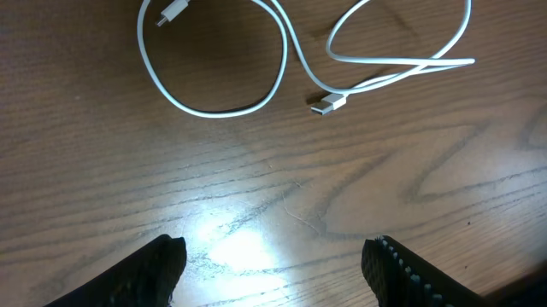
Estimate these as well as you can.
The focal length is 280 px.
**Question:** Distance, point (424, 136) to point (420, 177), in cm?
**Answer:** 3.9 centimetres

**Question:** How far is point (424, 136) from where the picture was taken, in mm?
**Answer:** 247 millimetres

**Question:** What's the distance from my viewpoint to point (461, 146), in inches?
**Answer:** 10.3 inches

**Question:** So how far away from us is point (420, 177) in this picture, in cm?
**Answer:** 25.4 centimetres

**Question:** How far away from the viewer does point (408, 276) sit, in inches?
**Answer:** 2.8 inches

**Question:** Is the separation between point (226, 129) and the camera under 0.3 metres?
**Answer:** yes

